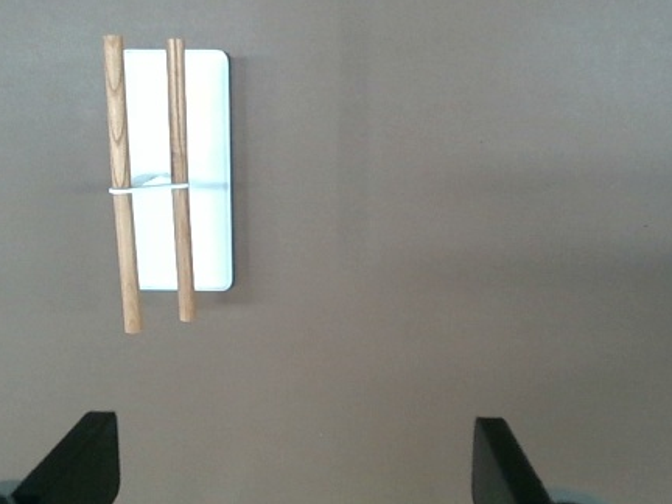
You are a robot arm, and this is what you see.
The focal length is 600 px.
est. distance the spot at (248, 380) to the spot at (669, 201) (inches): 18.7
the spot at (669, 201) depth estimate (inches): 24.0
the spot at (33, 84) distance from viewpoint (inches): 22.9
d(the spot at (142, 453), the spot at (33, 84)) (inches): 16.0
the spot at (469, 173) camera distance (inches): 23.7
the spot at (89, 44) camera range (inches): 22.6
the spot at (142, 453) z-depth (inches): 26.5
